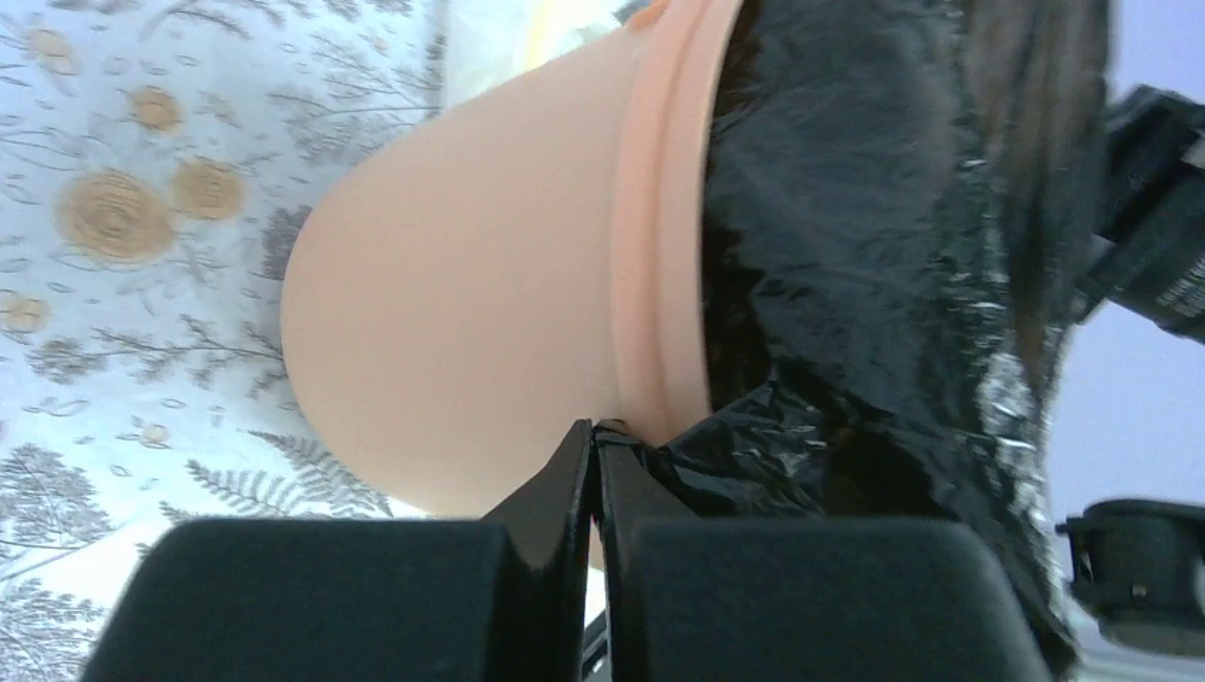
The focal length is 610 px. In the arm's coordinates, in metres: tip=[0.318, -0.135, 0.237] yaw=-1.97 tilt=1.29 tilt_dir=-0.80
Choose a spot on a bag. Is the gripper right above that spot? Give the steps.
Bag: pixel (905, 152)
Spot straight below the gripper: (596, 424)
Offset right in the image ≈ 0.008 m
Offset up in the image ≈ 0.053 m
Image right, in the arm's axes = (cos(yaw), sin(yaw)) = (cos(-1.97), sin(-1.97)) = (-0.389, -0.921)
Image up, in the arm's axes = (-sin(yaw), cos(yaw)) = (0.921, -0.389)
Move = offset right × image right + offset up × image up = 0.008 × (-0.389, -0.921) + 0.053 × (0.921, -0.389) = (0.046, -0.028) m
Target = tip + move = (0.318, -0.135) + (0.046, -0.028) = (0.364, -0.163) m
Distance to move = √(0.046² + (-0.028)²) = 0.054 m
Lined up (within 0.02 m)? 0.054 ≥ 0.02, so no
